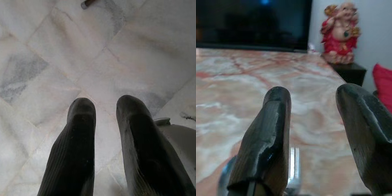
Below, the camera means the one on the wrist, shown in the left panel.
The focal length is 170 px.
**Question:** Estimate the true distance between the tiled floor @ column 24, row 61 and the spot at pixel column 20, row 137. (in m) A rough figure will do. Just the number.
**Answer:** 0.33

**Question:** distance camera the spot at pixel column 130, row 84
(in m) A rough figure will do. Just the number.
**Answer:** 0.65

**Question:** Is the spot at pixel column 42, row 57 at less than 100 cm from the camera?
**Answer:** yes

